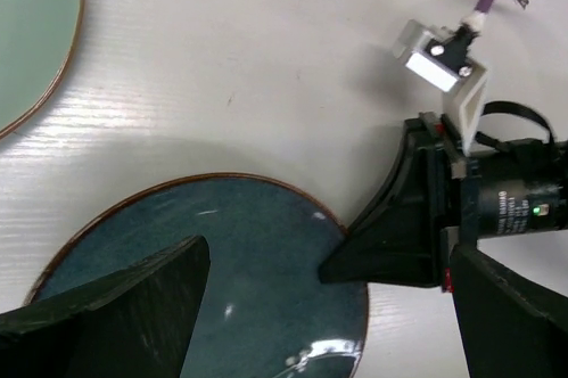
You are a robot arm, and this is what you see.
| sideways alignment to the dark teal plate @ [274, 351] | 0.043 m left |
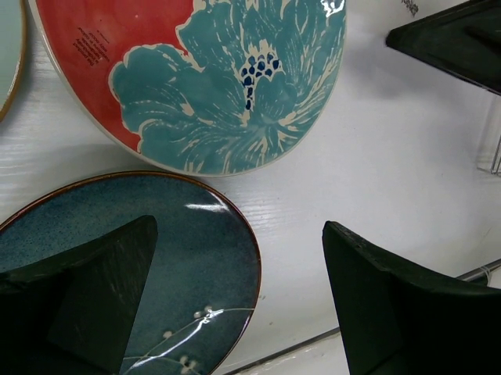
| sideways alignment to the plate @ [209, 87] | 0.025 m left |
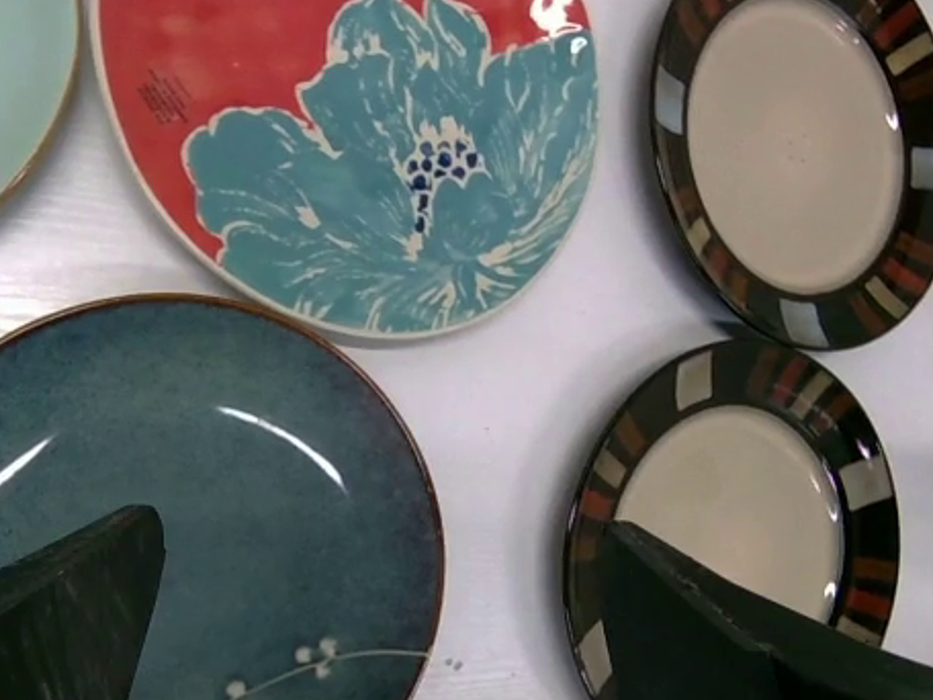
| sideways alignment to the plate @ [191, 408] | 0.077 m left |
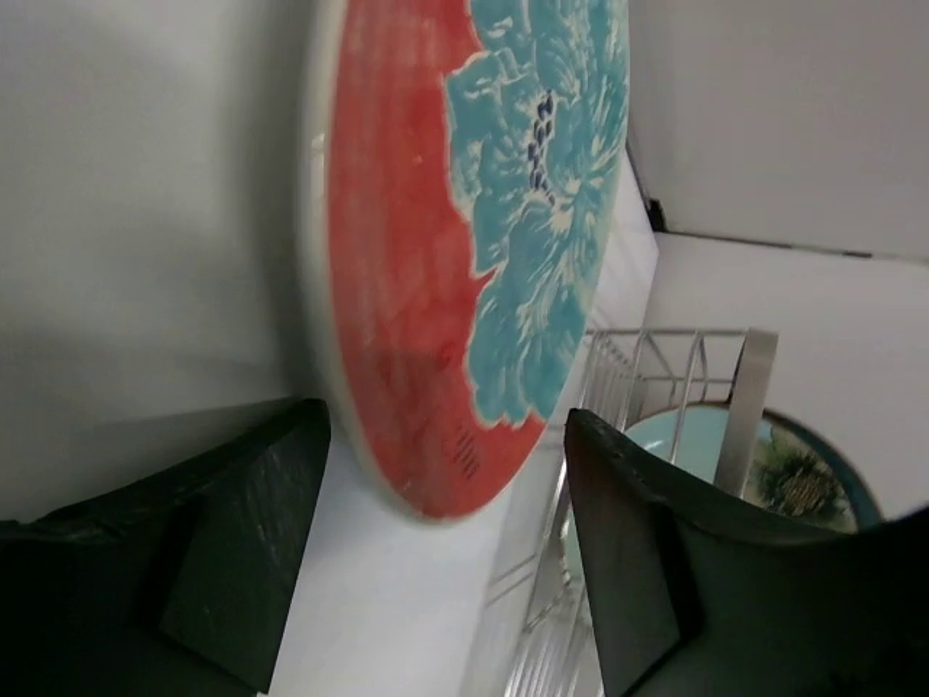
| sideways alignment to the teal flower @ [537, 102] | 0.032 m right |
